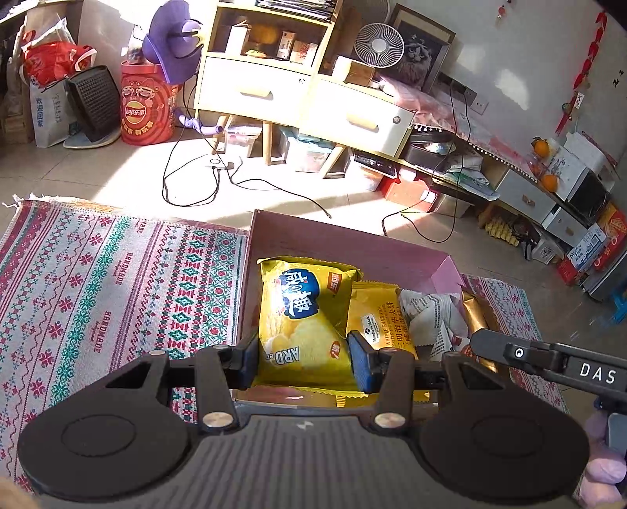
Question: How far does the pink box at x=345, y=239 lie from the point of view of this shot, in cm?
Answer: About 32.1 cm.

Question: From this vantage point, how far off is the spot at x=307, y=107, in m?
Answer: About 0.890 m.

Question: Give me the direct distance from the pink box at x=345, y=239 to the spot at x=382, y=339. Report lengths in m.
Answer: About 0.146 m.

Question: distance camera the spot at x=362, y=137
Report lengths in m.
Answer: About 0.974 m.

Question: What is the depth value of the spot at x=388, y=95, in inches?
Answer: About 35.0 in.

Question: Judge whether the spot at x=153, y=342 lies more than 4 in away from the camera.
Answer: Yes.

